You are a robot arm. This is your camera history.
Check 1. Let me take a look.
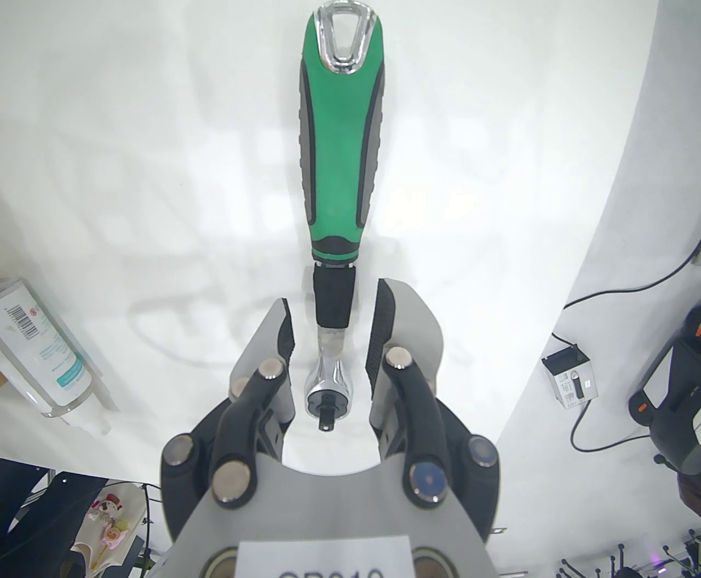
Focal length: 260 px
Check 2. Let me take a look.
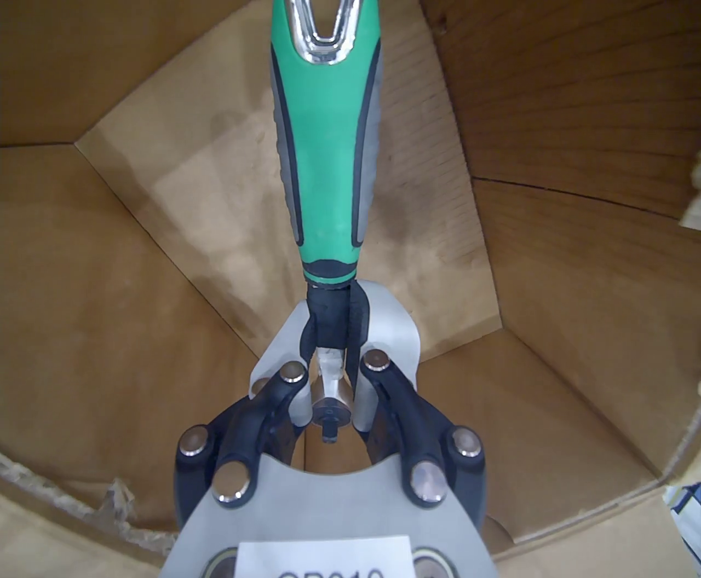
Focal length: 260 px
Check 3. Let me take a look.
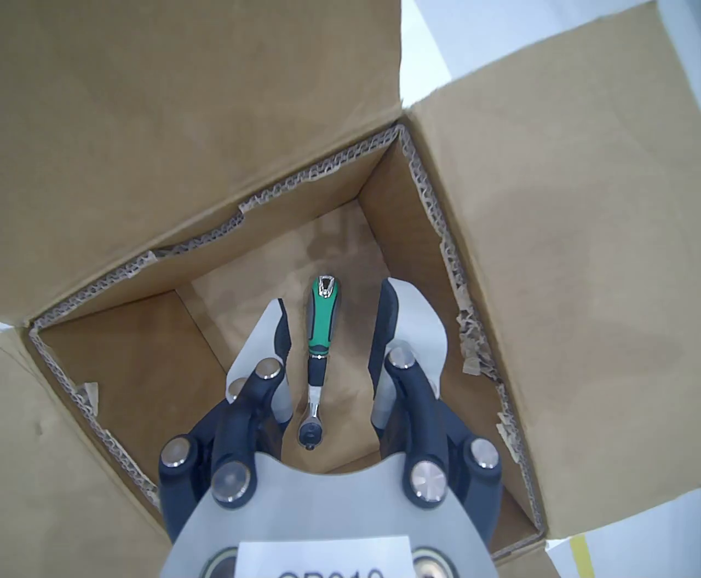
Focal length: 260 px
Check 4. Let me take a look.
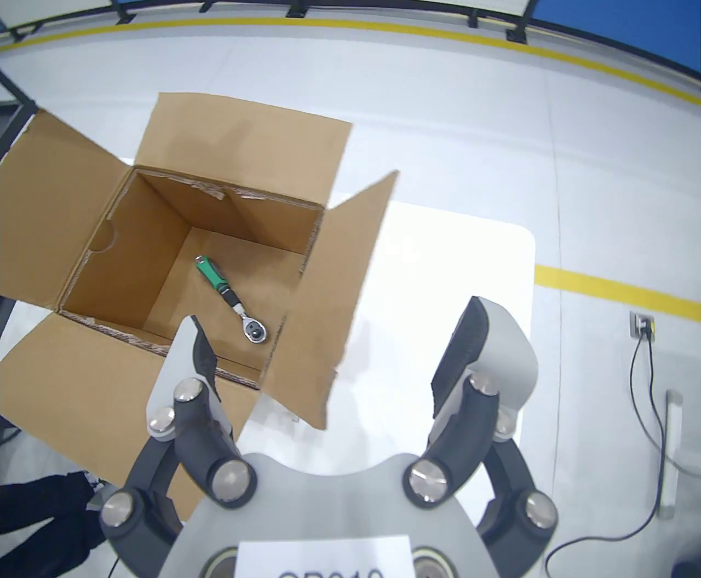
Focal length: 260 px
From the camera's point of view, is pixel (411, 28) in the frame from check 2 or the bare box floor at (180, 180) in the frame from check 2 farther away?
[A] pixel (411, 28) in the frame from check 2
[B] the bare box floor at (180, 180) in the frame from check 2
B
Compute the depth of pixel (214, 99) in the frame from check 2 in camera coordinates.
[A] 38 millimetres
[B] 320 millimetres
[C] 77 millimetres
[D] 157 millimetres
D
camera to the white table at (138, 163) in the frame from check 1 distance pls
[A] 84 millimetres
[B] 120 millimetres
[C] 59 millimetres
B
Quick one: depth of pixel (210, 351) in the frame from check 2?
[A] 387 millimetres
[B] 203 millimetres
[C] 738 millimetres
B
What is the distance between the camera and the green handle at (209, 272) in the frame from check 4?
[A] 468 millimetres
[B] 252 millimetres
A
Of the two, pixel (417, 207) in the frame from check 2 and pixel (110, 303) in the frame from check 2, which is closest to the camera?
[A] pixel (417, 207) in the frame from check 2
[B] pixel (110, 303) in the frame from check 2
B
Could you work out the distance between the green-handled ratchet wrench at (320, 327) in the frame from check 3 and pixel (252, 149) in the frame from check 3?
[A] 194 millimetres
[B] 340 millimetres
A
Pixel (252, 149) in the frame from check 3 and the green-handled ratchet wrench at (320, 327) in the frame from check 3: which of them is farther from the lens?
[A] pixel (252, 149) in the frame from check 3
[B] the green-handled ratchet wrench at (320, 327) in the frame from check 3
B
